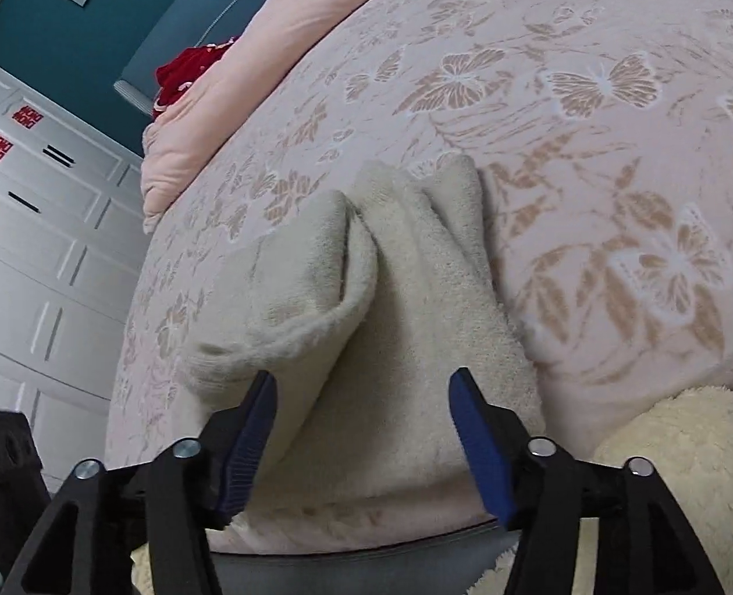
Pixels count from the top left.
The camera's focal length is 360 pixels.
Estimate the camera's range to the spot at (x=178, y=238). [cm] Around 82.9 cm.
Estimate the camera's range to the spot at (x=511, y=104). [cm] Around 26.9 cm.
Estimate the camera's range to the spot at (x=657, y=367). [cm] Around 13.6 cm.
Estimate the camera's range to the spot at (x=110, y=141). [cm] Around 178.4 cm.
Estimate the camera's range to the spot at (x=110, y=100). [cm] Around 156.5 cm.
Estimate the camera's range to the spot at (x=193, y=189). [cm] Around 97.0 cm.
